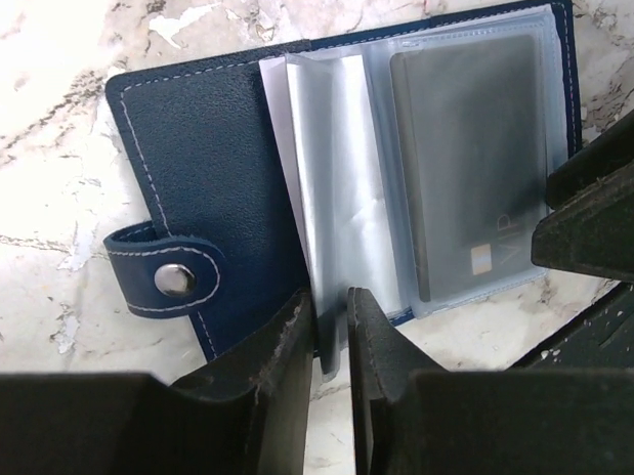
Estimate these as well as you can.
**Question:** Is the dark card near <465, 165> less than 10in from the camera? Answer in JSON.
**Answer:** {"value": true}

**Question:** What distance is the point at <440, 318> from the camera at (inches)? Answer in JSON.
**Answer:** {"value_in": 6.9}

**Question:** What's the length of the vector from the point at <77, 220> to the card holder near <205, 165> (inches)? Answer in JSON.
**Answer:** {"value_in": 1.6}

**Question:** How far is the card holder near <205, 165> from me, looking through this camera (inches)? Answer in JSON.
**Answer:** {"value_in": 5.5}

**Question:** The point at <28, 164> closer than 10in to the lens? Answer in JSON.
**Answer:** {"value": true}

